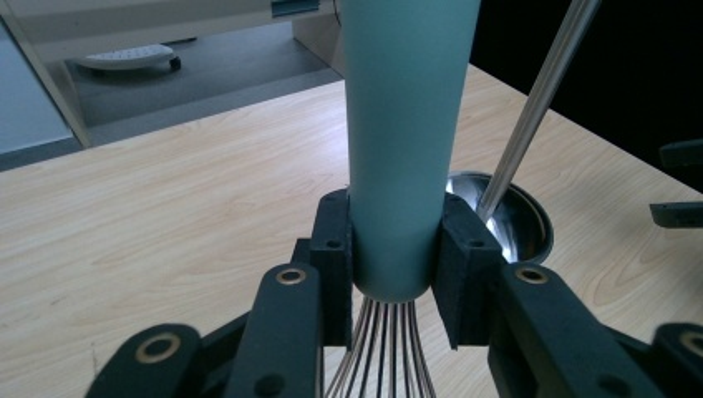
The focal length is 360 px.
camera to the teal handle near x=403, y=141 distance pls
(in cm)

7.1

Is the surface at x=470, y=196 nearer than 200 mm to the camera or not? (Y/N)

N

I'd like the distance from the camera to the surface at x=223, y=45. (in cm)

193.7

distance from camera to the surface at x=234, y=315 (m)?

0.304

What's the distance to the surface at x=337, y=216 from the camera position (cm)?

8.9

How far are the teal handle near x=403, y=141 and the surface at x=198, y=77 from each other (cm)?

186.9

